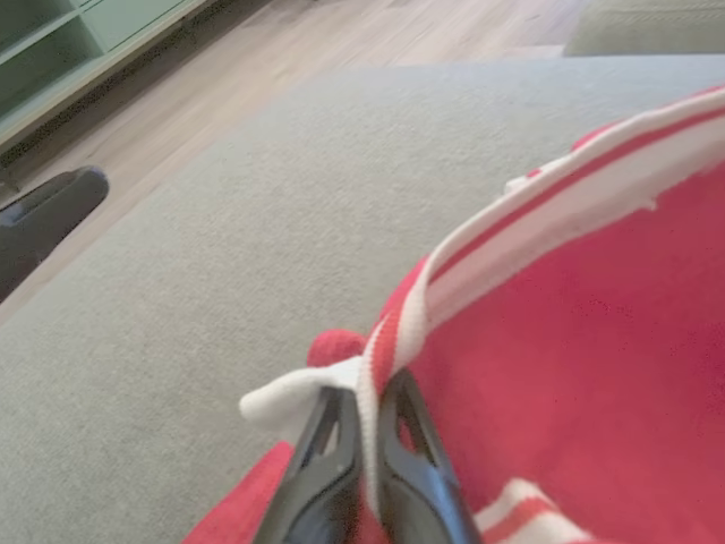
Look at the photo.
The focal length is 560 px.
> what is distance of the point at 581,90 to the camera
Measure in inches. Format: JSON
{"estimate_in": 14.0}
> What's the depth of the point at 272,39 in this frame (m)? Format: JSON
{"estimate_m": 2.071}
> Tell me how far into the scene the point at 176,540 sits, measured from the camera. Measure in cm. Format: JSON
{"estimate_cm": 22.1}
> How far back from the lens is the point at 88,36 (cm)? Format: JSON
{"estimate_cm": 198.5}
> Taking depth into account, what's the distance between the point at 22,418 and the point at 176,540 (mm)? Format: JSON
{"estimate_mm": 173}
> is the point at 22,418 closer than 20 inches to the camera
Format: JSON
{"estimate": true}
